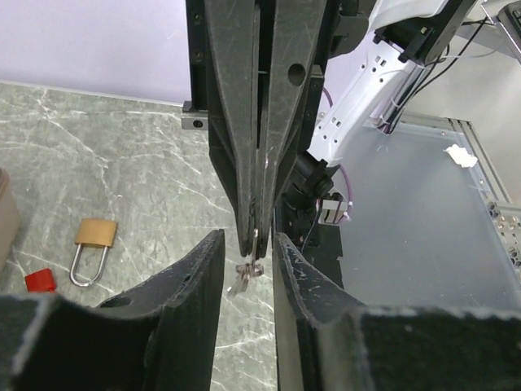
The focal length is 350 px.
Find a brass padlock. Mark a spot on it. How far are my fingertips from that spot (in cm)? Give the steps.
Where the fingertips would meet: pixel (249, 239), depth ≈ 14.9 cm
Brass padlock: pixel (95, 231), depth ≈ 57.5 cm
Forward = object depth − fingertip depth = 57.5 − 14.9 = 42.6 cm
Right of the fingertips ≈ -27.0 cm
Down from the fingertips ≈ 3.8 cm
Distance = √(forward² + right² + down²) = √(42.6² + (-27.0)² + 3.8²) = 50.6 cm
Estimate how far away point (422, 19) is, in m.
0.431
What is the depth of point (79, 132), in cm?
70.3
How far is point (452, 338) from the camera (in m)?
0.032
